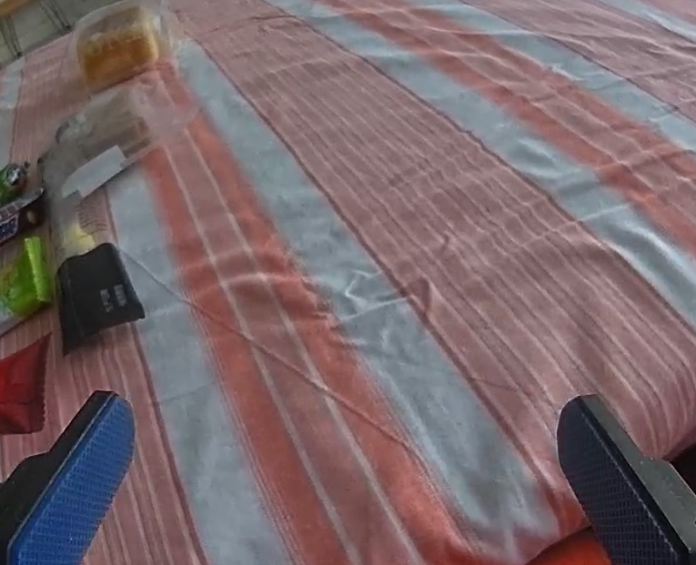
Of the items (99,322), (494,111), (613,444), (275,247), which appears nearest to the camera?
(613,444)

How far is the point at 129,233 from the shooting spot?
29.1 cm

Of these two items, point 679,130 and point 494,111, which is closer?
point 679,130

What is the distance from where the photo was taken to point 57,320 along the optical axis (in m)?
0.257

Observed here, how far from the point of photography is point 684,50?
0.973 feet

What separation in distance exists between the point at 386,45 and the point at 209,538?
1.076 feet

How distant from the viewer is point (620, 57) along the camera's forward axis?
0.997ft

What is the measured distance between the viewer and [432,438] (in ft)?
0.595

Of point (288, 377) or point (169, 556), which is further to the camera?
point (288, 377)

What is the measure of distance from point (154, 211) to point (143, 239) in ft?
0.071

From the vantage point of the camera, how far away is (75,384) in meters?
0.228

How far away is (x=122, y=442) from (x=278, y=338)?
0.117 m

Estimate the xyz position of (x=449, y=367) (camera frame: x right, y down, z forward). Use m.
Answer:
(0.036, 0.031, 0.198)

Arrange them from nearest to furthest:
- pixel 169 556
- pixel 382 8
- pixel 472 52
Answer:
pixel 169 556 < pixel 472 52 < pixel 382 8

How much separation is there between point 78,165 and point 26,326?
0.108m

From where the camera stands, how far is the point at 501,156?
26.6cm

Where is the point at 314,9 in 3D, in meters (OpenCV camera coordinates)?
(-0.029, -0.234, 0.441)

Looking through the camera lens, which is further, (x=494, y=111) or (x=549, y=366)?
(x=494, y=111)

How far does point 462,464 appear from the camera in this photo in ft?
0.568

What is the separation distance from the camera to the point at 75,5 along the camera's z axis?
2.321m

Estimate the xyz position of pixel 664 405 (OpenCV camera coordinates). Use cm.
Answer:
(11.0, 4.4, 17.0)

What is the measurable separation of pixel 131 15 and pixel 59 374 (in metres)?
0.336

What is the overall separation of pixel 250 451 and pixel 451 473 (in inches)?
2.78
